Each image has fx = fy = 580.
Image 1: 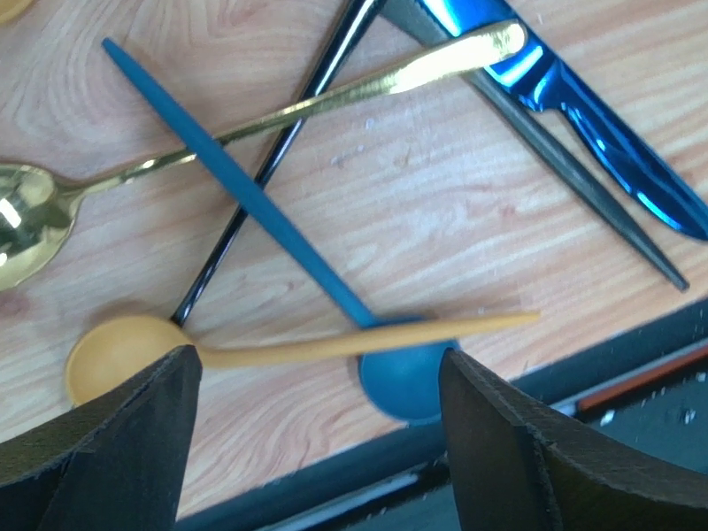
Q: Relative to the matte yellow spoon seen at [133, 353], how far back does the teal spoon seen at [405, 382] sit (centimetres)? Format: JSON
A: {"answer_cm": 3.0}
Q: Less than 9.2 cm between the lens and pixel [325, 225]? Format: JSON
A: {"answer": false}
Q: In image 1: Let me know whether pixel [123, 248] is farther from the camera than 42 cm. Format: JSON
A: {"answer": false}
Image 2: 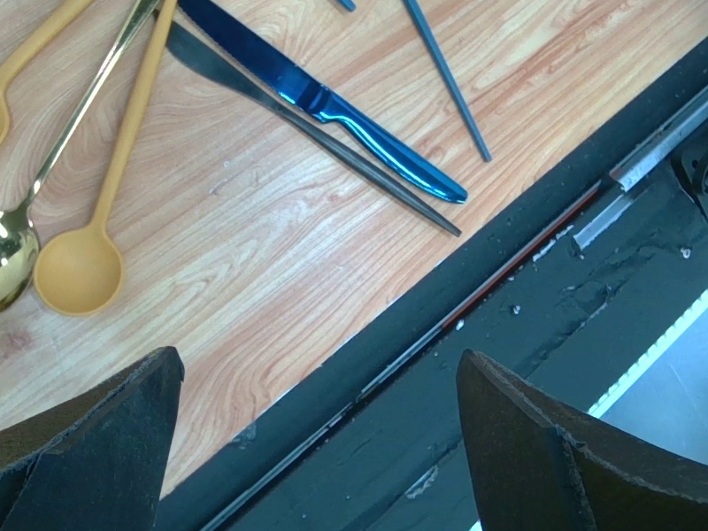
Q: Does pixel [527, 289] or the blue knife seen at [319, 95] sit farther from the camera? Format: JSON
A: {"answer": "pixel [527, 289]"}
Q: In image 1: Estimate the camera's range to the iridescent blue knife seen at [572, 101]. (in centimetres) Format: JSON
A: {"answer_cm": 21.0}
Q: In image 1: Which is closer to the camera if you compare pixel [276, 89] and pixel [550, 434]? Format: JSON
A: {"answer": "pixel [550, 434]"}
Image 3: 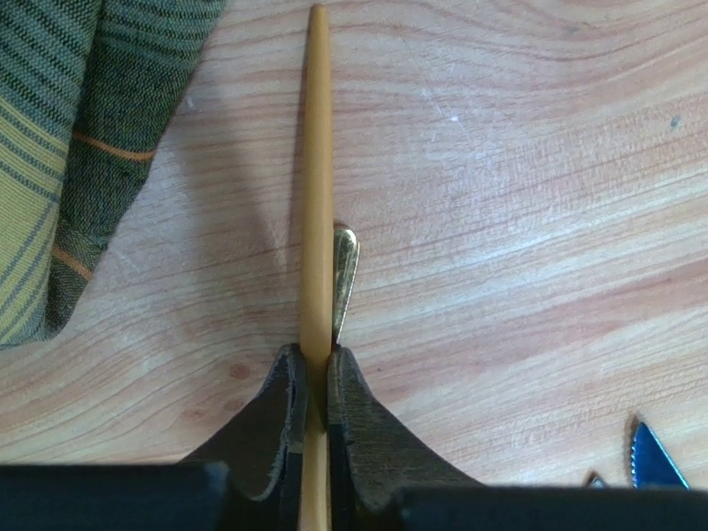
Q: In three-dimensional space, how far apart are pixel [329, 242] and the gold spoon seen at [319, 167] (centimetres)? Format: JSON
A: {"answer_cm": 1.7}
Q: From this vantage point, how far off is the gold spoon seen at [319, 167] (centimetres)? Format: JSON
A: {"answer_cm": 13.0}
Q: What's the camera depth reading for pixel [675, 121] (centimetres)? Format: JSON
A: {"answer_cm": 14.2}
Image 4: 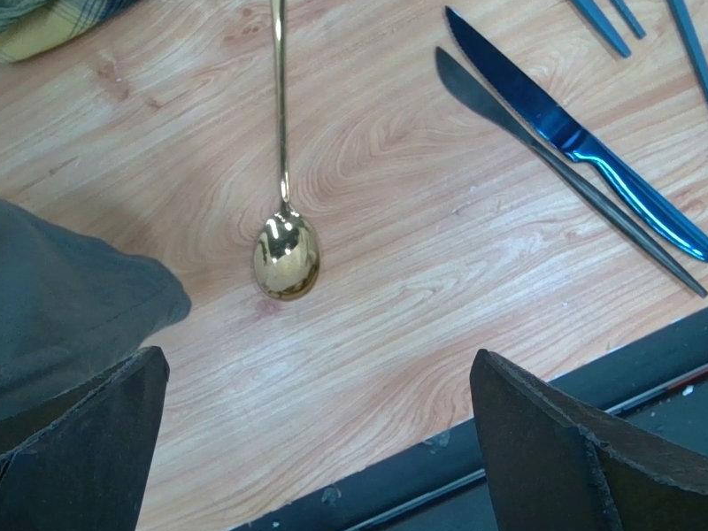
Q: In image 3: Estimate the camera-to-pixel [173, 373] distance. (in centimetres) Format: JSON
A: {"answer_cm": 14.9}
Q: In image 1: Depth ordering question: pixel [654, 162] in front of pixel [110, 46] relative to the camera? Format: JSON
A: {"answer": false}
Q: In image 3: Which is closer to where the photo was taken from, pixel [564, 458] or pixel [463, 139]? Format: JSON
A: {"answer": "pixel [463, 139]"}
